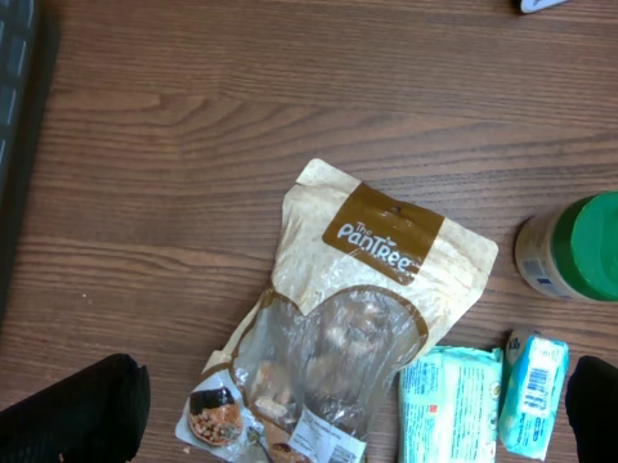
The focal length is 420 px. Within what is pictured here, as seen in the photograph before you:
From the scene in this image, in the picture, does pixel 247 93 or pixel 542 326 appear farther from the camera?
pixel 247 93

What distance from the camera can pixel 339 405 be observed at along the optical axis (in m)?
0.275

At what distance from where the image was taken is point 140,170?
1.131 feet

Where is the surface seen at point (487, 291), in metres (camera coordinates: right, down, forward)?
(0.137, 0.046, 0.311)

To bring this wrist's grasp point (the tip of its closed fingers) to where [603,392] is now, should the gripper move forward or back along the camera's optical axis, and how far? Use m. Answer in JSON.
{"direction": "back", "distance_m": 0.019}

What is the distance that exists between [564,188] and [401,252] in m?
0.151

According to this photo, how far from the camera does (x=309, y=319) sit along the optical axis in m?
0.282

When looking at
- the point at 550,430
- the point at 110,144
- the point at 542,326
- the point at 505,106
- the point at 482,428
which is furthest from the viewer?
the point at 110,144

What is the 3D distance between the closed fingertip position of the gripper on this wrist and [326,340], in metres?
0.190

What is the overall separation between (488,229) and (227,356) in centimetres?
21.9

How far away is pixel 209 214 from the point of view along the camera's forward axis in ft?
1.102

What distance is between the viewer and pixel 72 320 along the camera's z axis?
33.4 cm

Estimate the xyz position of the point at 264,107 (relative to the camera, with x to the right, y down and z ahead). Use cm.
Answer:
(-3.5, -10.1, 34.3)

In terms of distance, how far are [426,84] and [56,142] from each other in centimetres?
30.4

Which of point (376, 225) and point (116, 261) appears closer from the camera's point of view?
point (376, 225)

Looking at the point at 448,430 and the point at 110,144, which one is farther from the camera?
the point at 110,144

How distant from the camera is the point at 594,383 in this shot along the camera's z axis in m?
0.079

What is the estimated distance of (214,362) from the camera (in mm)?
305

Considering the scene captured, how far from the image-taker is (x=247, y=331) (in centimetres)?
29.9

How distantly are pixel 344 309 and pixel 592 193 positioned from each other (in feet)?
0.722

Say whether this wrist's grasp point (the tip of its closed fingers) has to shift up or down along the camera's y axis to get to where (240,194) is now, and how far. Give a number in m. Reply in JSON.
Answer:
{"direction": "up", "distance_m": 0.063}

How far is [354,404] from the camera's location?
27.5 cm

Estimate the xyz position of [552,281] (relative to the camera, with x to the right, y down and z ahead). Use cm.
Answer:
(15.9, 3.2, 26.0)

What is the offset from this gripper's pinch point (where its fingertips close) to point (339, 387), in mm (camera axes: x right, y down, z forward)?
(13, 70, 183)

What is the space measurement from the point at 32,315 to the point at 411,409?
293mm

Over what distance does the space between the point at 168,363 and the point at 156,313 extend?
0.039m

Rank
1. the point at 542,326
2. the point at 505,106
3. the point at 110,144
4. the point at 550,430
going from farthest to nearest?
the point at 110,144 > the point at 505,106 > the point at 542,326 > the point at 550,430
